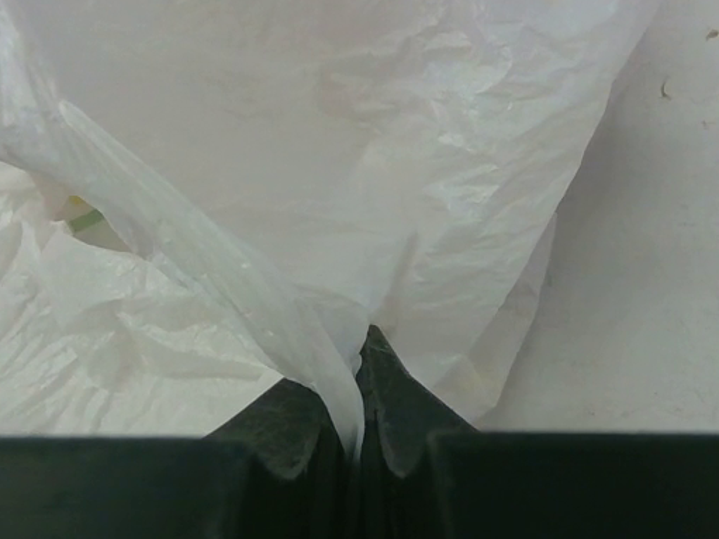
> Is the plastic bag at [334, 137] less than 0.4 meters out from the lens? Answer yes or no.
Yes
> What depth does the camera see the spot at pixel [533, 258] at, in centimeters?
~21.3 centimeters
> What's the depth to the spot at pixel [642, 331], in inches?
~8.3 inches
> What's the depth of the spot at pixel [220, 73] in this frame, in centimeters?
~23.8 centimeters
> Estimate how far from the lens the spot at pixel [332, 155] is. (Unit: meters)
~0.221 meters
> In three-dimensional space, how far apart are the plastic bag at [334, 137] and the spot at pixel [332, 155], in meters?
~0.008 meters
